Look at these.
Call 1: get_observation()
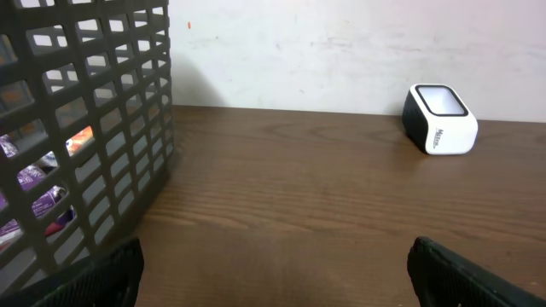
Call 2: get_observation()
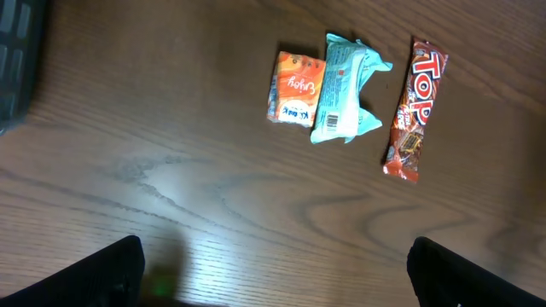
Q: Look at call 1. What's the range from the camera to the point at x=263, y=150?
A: 47.4 cm
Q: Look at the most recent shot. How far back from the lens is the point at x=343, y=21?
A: 33.2 cm
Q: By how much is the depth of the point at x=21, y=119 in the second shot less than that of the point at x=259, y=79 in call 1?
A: 31.2 cm
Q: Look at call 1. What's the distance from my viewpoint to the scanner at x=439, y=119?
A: 45.1 cm
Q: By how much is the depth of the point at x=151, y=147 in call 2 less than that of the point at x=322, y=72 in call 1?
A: 26.5 cm
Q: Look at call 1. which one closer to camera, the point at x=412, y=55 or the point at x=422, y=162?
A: the point at x=422, y=162
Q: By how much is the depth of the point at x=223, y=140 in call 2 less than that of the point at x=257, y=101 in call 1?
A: 29.0 cm
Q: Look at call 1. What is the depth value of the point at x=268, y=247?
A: 30.4 cm
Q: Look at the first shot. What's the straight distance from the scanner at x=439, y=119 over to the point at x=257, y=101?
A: 35.6 cm
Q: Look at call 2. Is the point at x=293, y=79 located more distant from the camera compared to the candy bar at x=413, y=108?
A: no
